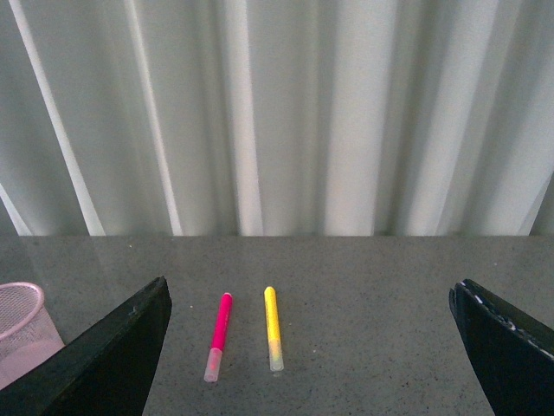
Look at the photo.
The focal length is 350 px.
Q1. What movement along the gripper's own three axes takes its tips to the yellow marker? Answer in a sentence.
A1. The gripper-frame move from the fingertips to the yellow marker is 1.6 cm left, 28.1 cm down and 25.2 cm forward.

Q2. What movement along the gripper's own three axes takes its tips to the pink pen? Answer in a sentence.
A2. The gripper-frame move from the fingertips to the pink pen is 8.2 cm left, 28.3 cm down and 21.1 cm forward.

